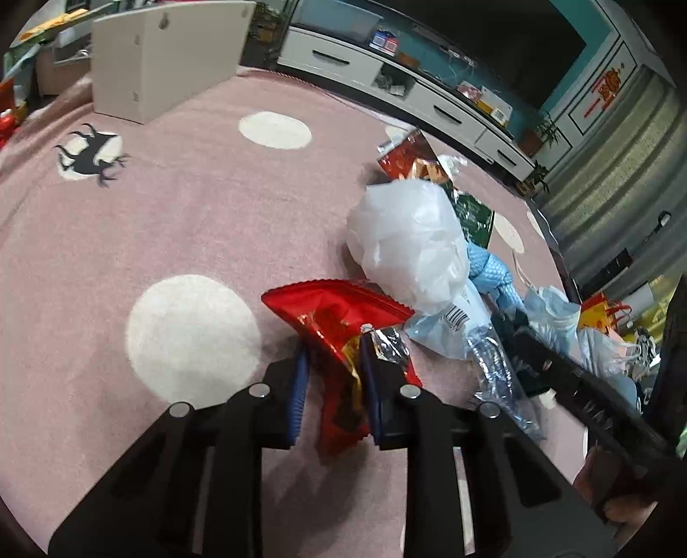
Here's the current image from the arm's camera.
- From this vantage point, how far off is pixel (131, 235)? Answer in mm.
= 125
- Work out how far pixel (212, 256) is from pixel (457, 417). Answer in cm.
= 14.2
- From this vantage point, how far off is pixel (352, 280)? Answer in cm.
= 16.9
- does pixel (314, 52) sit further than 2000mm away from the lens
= No.
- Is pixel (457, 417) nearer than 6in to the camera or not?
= Yes.
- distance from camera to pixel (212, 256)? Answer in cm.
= 14.1
